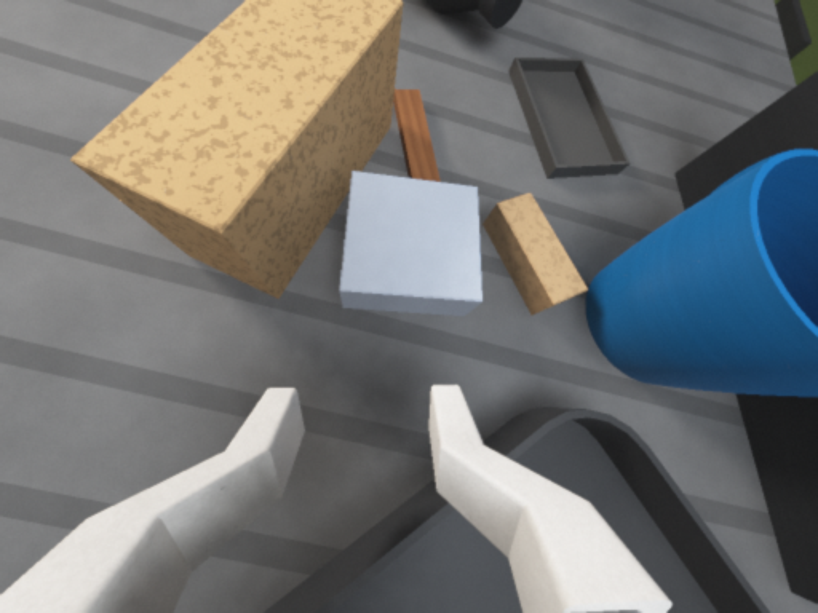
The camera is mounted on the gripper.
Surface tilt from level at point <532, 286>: 89°
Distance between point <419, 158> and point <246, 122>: 0.10 m
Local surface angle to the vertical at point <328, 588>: 0°
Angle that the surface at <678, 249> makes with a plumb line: 3°
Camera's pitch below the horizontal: 71°
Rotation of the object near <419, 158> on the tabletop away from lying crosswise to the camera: 80°
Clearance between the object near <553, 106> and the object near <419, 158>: 0.08 m
